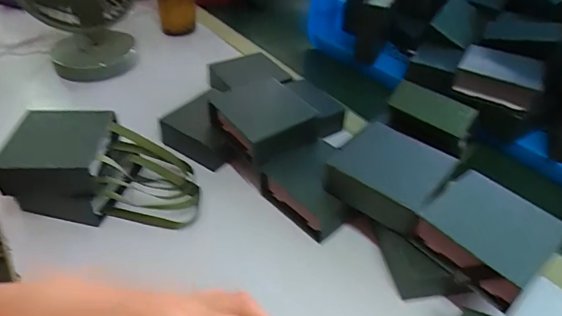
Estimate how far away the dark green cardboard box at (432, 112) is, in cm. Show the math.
Opposite edges: (394, 90), (470, 125)
Real span ≈ 9.4 cm
Span in the image = √((470 - 394)² + (125 - 90)²) = 84 px
Focal length ≈ 410 px
Distance from the camera = focal length × real span / span in the image = 410 × 9.4 / 84 = 45.9 cm
